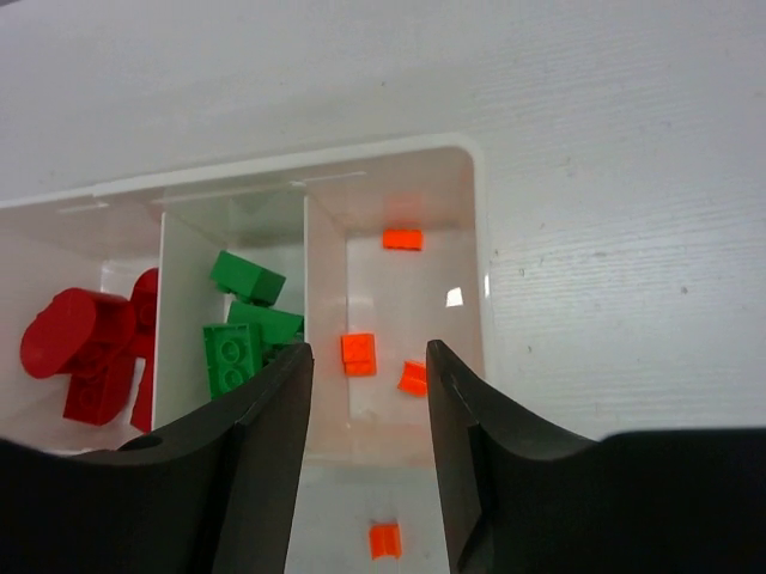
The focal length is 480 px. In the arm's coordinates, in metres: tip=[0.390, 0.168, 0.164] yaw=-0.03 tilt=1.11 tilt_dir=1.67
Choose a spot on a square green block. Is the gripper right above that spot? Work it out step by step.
Square green block: at (251, 281)
Spot straight below the gripper: (437, 370)
Offset right in the picture ≈ -0.101 m
Offset up in the picture ≈ 0.052 m
Picture right, in the arm's axes = (cos(yaw), sin(yaw)) = (cos(-0.03), sin(-0.03)) = (1.000, -0.030)
Picture up, in the arm's axes = (-sin(yaw), cos(yaw)) = (0.030, 1.000)
Move = offset right * picture right + offset up * picture up = -0.101 * (1.000, -0.030) + 0.052 * (0.030, 1.000) = (-0.099, 0.055) m
Goal = tip + move = (0.390, 0.168) + (-0.099, 0.055) = (0.291, 0.223) m
Distance to move = sqrt((-0.099)^2 + 0.055^2) = 0.113 m
Lined up (within 0.02 m)? 0.113 >= 0.02, so no
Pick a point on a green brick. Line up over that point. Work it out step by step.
Green brick: at (280, 328)
Spot straight below the gripper: (437, 370)
Offset right in the picture ≈ -0.081 m
Offset up in the picture ≈ 0.024 m
Picture right, in the arm's axes = (cos(yaw), sin(yaw)) = (cos(-0.03), sin(-0.03)) = (1.000, -0.030)
Picture up, in the arm's axes = (-sin(yaw), cos(yaw)) = (0.030, 1.000)
Move = offset right * picture right + offset up * picture up = -0.081 * (1.000, -0.030) + 0.024 * (0.030, 1.000) = (-0.080, 0.026) m
Goal = tip + move = (0.390, 0.168) + (-0.080, 0.026) = (0.310, 0.194) m
Distance to move = sqrt((-0.080)^2 + 0.026^2) = 0.084 m
Lined up before the move (within 0.02 m)? 0.084 >= 0.02, so no
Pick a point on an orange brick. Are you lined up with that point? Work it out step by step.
Orange brick: at (408, 239)
Spot straight below the gripper: (437, 370)
Offset right in the picture ≈ -0.012 m
Offset up in the picture ≈ 0.078 m
Picture right, in the arm's axes = (cos(yaw), sin(yaw)) = (cos(-0.03), sin(-0.03)) = (1.000, -0.030)
Picture up, in the arm's axes = (-sin(yaw), cos(yaw)) = (0.030, 1.000)
Move = offset right * picture right + offset up * picture up = -0.012 * (1.000, -0.030) + 0.078 * (0.030, 1.000) = (-0.010, 0.078) m
Goal = tip + move = (0.390, 0.168) + (-0.010, 0.078) = (0.380, 0.246) m
Distance to move = sqrt((-0.010)^2 + 0.078^2) = 0.079 m
Lined up (within 0.02 m)? 0.079 >= 0.02, so no
